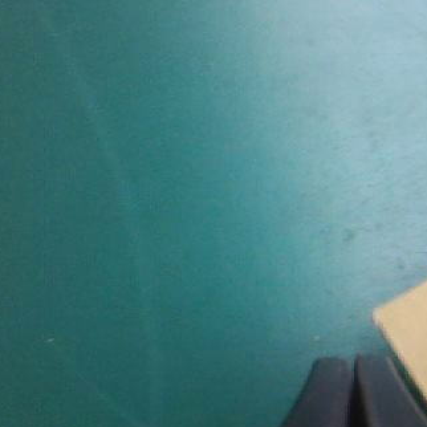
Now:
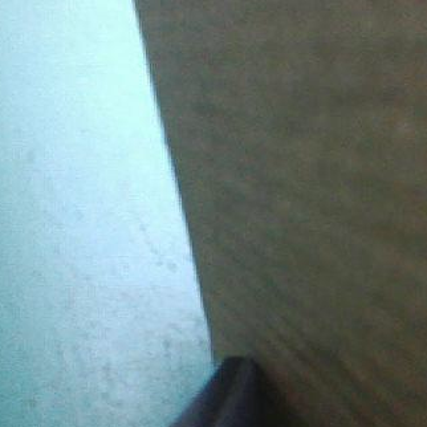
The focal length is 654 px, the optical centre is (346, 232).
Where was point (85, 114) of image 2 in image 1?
out of view
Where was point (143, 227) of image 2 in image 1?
out of view
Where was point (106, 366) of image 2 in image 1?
out of view
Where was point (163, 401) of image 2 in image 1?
out of view
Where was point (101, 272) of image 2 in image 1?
out of view
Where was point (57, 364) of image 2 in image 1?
out of view
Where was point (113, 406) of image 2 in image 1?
out of view
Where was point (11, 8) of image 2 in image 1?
out of view
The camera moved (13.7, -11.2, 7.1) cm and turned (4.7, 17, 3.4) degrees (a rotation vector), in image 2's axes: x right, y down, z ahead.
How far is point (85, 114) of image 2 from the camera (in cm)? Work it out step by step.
In image 1: out of view, so can't triangulate
Depth by eye: about 37.5 cm
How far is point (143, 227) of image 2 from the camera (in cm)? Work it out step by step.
In image 1: out of view, so can't triangulate
Depth by eye: about 36.5 cm
